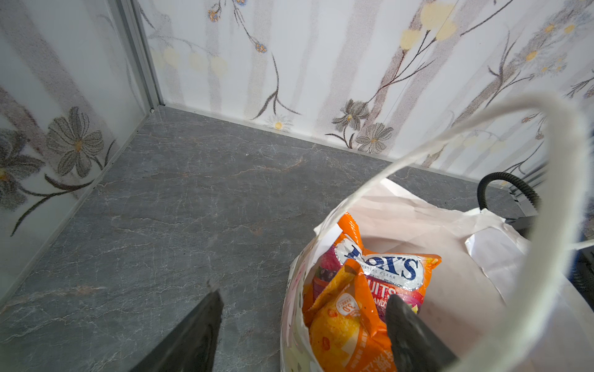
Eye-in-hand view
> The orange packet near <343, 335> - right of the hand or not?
yes
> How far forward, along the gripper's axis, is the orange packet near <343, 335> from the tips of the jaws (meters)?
0.028
